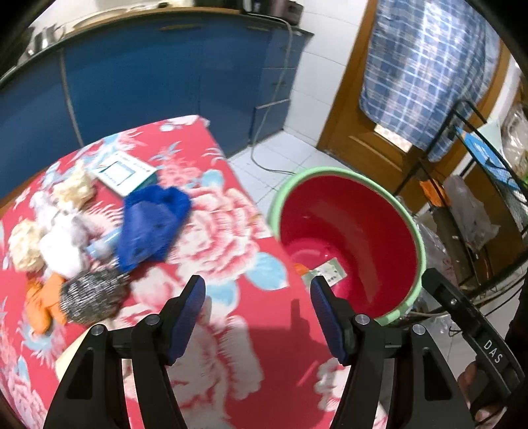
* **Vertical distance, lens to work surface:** 168 millimetres.
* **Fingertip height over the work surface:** 42 millimetres.
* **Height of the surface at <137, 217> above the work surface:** 39 millimetres.
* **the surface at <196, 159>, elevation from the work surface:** 0 millimetres.
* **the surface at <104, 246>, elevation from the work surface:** 18 millimetres.
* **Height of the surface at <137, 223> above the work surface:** 36 millimetres.
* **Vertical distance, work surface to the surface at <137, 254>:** 25 millimetres.
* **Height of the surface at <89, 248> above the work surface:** 20 millimetres.
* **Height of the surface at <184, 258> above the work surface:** 0 millimetres.
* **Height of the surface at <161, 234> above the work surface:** 23 millimetres.
